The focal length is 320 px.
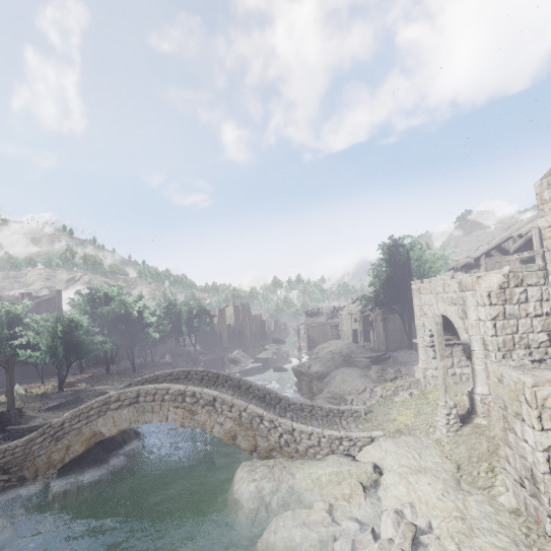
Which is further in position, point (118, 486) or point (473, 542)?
point (118, 486)

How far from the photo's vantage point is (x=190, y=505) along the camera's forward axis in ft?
44.3

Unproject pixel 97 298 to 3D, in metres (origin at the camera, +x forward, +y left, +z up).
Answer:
(45.82, 24.50, -3.40)

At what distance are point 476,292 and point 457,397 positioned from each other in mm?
5878

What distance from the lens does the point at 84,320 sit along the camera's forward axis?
34062 millimetres

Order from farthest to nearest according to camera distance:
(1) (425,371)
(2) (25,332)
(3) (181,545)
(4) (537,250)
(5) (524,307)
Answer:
(2) (25,332), (4) (537,250), (1) (425,371), (5) (524,307), (3) (181,545)

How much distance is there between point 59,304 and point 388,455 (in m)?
59.3

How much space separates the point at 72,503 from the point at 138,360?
53669 millimetres

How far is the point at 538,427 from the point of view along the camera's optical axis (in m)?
7.35

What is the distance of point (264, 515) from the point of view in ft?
38.1

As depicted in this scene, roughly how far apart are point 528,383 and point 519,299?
6660 millimetres

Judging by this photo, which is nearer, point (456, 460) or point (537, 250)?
point (456, 460)

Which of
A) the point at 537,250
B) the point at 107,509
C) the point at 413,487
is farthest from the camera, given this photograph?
the point at 537,250

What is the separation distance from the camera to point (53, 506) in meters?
13.7

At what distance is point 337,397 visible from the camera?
73.2 ft

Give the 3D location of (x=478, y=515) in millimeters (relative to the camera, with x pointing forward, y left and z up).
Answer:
(8348, -5520, -6553)

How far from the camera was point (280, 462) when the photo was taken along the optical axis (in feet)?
44.5

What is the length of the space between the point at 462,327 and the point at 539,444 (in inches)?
309

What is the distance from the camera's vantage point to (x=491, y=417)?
12.6m

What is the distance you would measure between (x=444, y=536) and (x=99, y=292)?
48.2 meters

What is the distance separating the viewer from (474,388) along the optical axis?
13.6m

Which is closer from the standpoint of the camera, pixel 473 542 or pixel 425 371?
pixel 473 542

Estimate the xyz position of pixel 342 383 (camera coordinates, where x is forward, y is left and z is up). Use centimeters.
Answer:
(2596, -550, -886)
